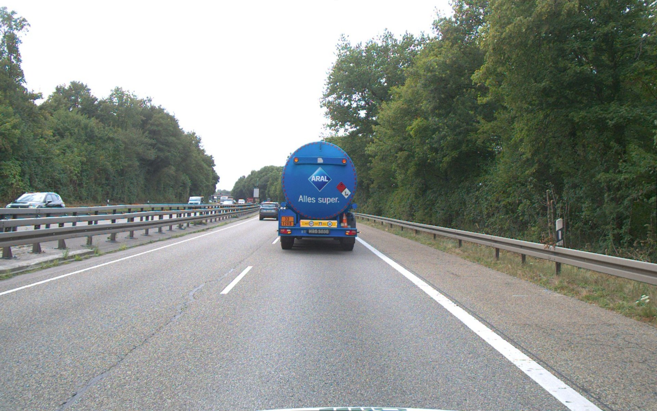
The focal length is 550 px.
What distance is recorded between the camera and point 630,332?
678cm

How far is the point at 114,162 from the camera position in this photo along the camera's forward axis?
63966 mm

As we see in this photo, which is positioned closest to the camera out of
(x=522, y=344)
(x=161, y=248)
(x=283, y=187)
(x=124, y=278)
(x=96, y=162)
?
(x=522, y=344)

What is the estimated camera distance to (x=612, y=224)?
17.9 m

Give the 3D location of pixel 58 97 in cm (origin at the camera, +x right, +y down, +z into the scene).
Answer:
(-3987, -1444, 7980)

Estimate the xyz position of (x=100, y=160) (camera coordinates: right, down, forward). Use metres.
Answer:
(-26.65, -4.54, 63.05)

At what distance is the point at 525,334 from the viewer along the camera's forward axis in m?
6.52

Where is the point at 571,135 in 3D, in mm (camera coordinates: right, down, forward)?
(9018, -2398, 20937)

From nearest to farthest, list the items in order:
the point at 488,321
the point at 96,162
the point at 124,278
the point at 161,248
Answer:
the point at 488,321, the point at 124,278, the point at 161,248, the point at 96,162

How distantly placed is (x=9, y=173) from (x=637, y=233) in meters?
43.5

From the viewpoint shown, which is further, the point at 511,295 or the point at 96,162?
the point at 96,162

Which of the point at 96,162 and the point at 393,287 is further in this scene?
the point at 96,162

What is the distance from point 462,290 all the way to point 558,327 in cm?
305

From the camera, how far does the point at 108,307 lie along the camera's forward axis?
25.9 ft

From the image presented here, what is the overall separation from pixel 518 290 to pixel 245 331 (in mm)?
5804

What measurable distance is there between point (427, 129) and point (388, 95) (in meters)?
21.1

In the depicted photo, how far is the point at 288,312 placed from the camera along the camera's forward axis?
7.76 meters

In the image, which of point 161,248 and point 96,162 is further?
point 96,162

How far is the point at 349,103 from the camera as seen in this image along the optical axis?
181ft

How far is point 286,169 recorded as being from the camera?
16.8m

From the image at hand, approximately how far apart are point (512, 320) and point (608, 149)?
12.4m

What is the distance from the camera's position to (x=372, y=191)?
2700 inches

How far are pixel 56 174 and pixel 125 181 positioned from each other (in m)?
19.2
